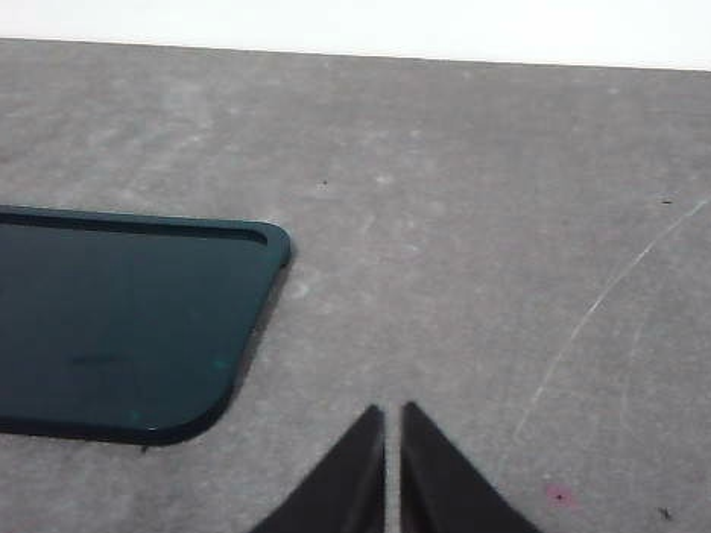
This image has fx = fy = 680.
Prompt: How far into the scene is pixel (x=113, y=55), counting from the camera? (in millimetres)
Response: The depth is 699 mm.

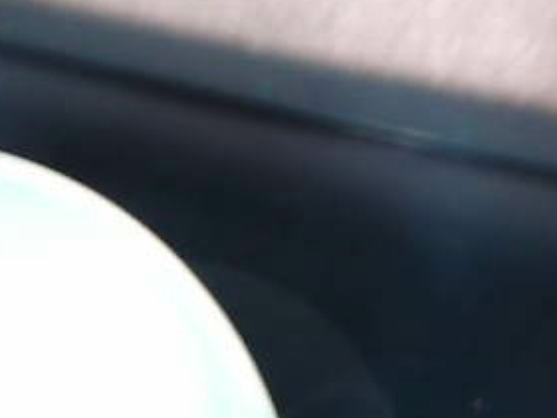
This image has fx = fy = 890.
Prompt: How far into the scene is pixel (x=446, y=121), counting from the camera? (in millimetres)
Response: The depth is 169 mm.

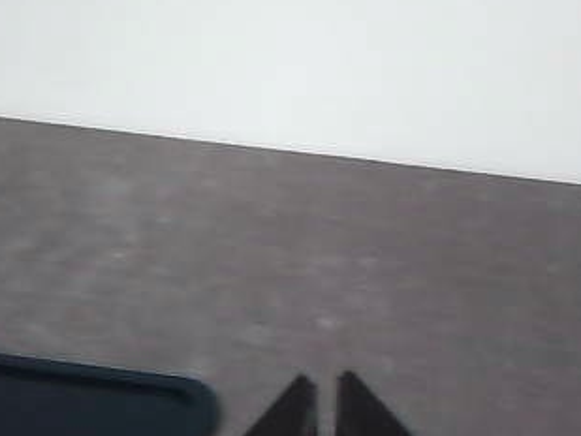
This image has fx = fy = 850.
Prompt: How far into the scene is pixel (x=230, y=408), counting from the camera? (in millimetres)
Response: The depth is 435 mm.

